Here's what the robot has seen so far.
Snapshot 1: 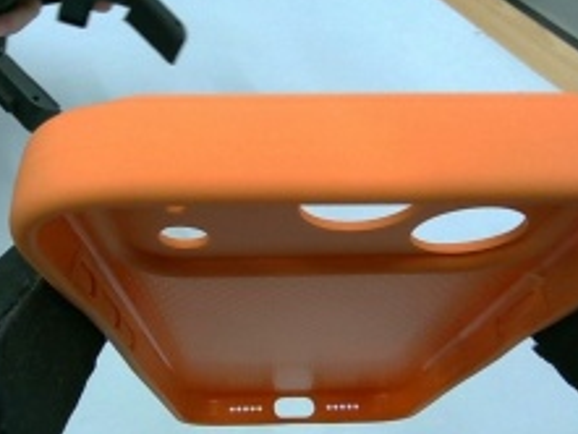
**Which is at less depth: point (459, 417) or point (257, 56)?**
point (459, 417)

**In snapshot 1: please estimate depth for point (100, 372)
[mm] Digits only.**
294

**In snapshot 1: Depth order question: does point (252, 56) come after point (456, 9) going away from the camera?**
No.

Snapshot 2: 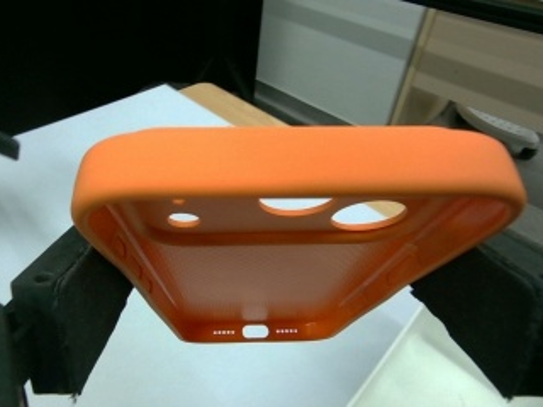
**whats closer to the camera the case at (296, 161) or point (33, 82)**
case at (296, 161)

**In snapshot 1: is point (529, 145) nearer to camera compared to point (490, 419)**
Yes.

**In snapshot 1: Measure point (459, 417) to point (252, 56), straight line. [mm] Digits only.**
343

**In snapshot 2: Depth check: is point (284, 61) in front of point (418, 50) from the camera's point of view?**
No.

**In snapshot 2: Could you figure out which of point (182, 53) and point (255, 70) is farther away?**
point (255, 70)

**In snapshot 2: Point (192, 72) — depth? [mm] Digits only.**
1509

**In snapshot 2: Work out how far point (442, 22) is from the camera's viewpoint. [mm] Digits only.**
1263

